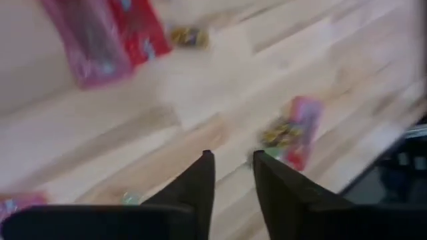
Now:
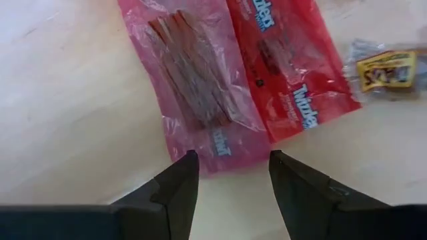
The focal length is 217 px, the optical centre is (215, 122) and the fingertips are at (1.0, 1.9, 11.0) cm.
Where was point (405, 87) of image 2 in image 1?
[192, 43]
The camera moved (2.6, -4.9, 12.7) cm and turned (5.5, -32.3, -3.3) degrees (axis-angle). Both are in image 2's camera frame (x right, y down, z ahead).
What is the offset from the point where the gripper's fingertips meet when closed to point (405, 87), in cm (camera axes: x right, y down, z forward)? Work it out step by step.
In image 1: (192, 43)
Lens distortion: small
Corrected for the turn = (192, 43) rotated by (-5.5, 32.3, 3.3) degrees = (325, 61)
Parallax in x = 325 - 405 = -80 px
Pixels from centre = 325 - 215 = 110 px
Depth = (focal length × move right - pixels from centre × move ahead) / parallax = (217 × 2.6 - 110 × 12.7) / (-80) = (564.2 - 1397) / (-80) = -832.8 / (-80) = 10.4 cm
Right of the camera ≈ 9.3 cm
Down from the camera ≈ -1.7 cm
From the fingertips = (right, down, depth) - fingertips = (9.3, -1.7, 10.4) - (1.0, 1.9, 11.0) = (8.3, -3.6, -0.6) cm
Would the fingertips close on that exact spot? no
